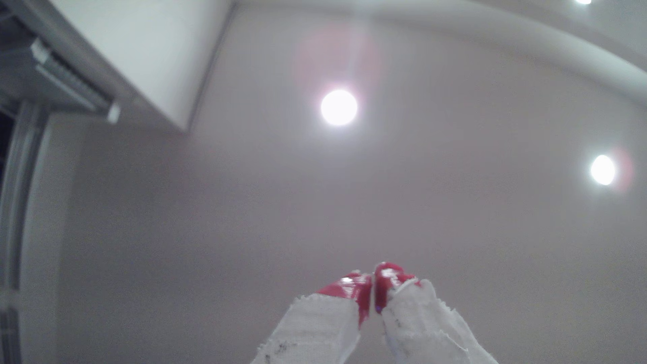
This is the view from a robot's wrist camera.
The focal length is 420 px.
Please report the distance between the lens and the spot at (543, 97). Approximately 122.6 cm.
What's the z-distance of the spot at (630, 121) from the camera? About 122.9 cm from the camera.
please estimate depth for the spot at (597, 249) Approximately 116.2 cm.
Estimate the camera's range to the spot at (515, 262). 114.8 cm or so.
